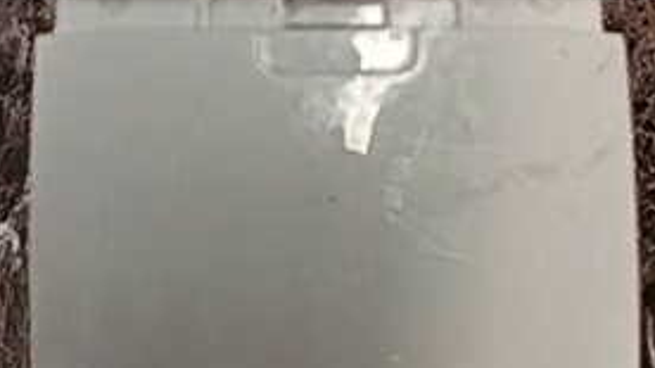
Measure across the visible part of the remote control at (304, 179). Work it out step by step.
True span ≈ 5.3 cm
Endpoints: (32, 179), (632, 179)
Apparent span = 632 − 32 = 600 px
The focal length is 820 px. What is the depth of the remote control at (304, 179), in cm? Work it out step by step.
Depth = focal length × true span / apparent span = 820 × 5.3 / 600 = 7.2 cm
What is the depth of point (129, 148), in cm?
6.8
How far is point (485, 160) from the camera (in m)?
0.069
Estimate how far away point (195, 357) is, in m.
0.066
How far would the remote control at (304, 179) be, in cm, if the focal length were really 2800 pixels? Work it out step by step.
Depth = focal length × true span / apparent span = 2800 × 5.3 / 600 = 24.7 cm
